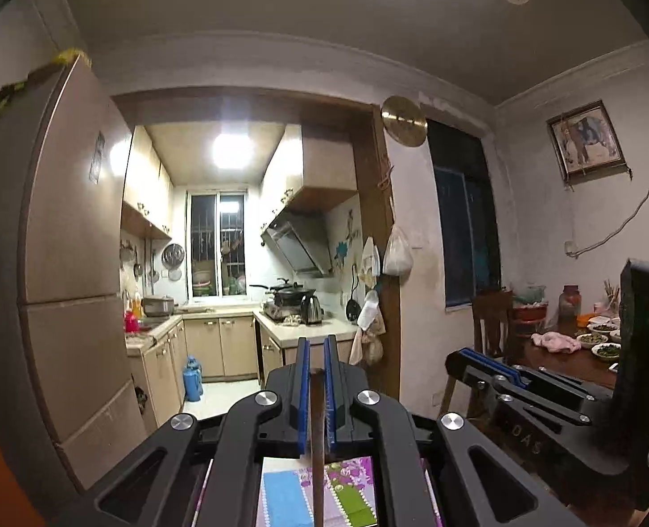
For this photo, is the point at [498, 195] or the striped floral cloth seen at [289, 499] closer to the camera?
The striped floral cloth seen at [289, 499].
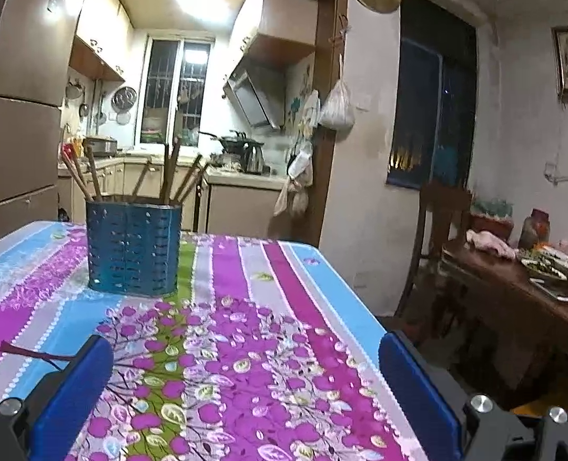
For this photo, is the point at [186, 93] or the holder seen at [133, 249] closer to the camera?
The holder seen at [133, 249].
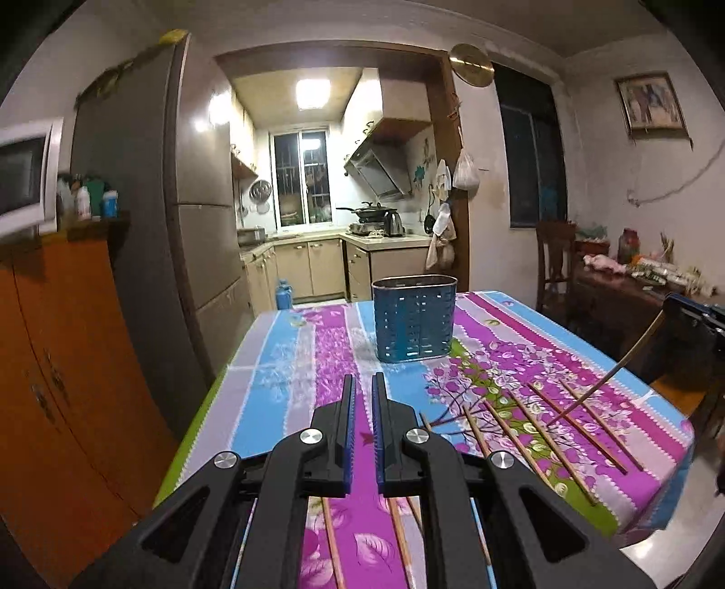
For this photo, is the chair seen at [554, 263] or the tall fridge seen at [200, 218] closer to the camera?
The tall fridge.
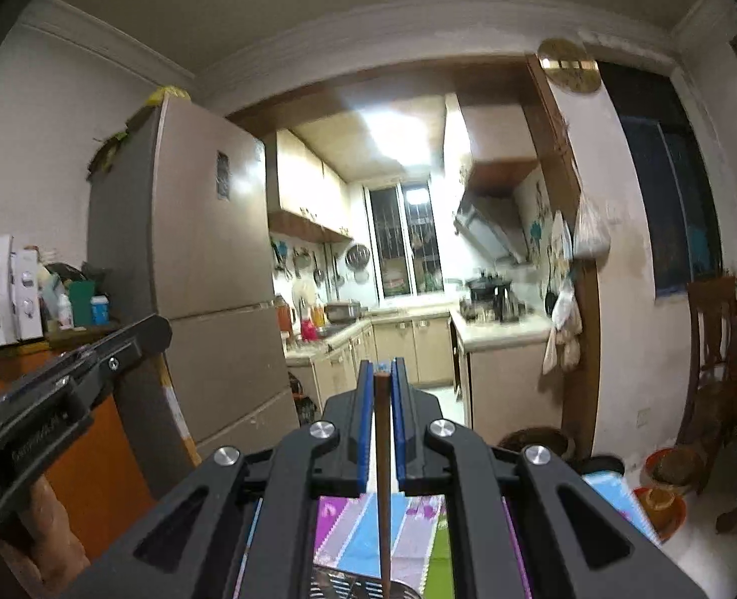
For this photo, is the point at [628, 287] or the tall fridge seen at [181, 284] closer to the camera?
The tall fridge seen at [181, 284].
